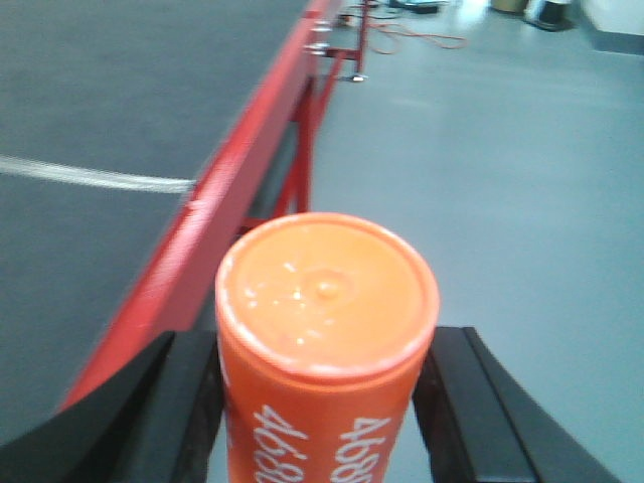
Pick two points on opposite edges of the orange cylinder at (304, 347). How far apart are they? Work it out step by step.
True span ≈ 4.2 cm
Edge pixels: (218, 347), (429, 347)
Span in the image = 429 − 218 = 211 px
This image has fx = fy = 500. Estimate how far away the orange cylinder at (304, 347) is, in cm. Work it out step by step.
Depth = focal length × true span ÷ span in the image = 500 × 4.2 ÷ 211 = 10.0 cm
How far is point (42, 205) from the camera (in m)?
0.562
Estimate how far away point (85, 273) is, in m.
0.483
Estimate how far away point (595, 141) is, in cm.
220.7
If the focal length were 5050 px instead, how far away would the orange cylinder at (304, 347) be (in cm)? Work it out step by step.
Depth = focal length × true span ÷ span in the image = 5050 × 4.2 ÷ 211 = 100.5 cm
